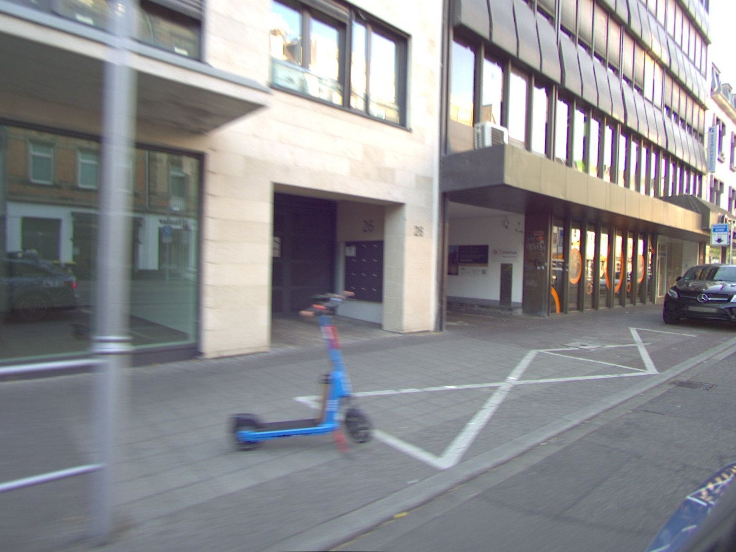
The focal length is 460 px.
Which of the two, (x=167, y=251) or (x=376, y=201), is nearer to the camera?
(x=167, y=251)

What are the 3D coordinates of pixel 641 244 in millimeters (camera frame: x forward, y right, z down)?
(19233, 10936, -1228)

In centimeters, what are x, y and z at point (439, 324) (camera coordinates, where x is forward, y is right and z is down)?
(1014, 156, 102)

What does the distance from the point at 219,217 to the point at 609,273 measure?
50.0ft

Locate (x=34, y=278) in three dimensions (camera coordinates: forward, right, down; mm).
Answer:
(10418, -8022, 72)

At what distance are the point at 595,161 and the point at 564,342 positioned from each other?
907 cm

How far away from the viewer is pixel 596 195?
12011 mm

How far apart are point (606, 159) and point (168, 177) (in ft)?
51.4

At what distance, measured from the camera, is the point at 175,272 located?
26.3ft

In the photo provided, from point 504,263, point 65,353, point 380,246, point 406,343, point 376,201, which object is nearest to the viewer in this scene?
point 65,353

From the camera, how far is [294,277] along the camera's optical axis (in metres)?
13.3

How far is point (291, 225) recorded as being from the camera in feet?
35.0

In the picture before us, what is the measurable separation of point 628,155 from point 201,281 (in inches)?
669

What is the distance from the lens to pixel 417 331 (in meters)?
9.59

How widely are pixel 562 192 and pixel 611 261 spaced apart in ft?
26.5

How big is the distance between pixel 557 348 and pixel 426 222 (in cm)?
344

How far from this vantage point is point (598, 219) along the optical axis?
53.5 ft

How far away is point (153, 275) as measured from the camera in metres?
8.84

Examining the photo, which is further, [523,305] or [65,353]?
[523,305]

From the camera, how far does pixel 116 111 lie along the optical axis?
234cm

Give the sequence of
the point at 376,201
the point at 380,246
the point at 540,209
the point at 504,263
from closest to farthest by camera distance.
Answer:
1. the point at 376,201
2. the point at 380,246
3. the point at 540,209
4. the point at 504,263

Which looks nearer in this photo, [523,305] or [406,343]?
[406,343]

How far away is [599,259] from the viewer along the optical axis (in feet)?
54.0
